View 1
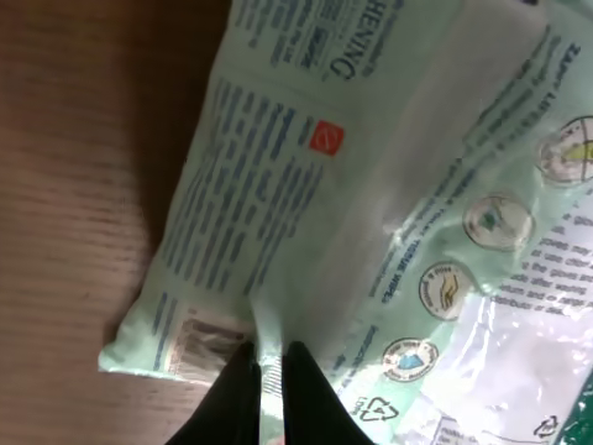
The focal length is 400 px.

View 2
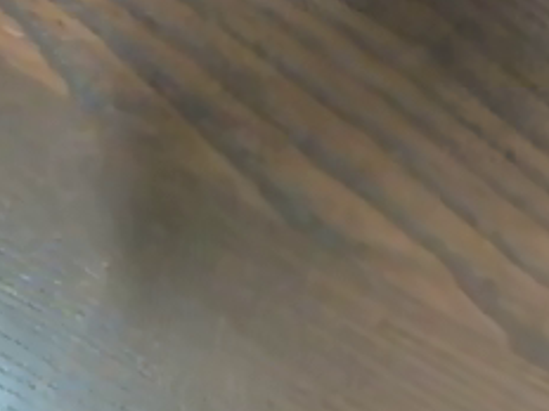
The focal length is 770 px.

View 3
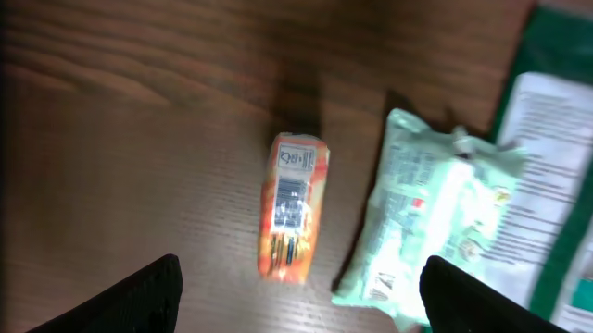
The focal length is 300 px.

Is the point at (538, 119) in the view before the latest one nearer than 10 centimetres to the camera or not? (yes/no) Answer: no
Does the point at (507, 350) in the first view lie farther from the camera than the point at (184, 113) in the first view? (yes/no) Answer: yes
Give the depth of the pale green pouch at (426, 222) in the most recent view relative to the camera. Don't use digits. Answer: seventeen centimetres
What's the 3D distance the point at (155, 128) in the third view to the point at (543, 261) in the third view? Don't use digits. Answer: twenty-six centimetres
